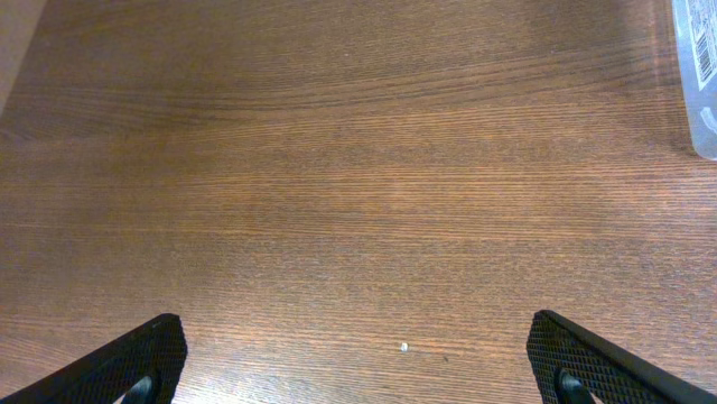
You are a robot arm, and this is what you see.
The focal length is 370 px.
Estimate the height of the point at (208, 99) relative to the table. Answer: 0 millimetres
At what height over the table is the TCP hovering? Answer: 147 millimetres
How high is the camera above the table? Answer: 244 millimetres
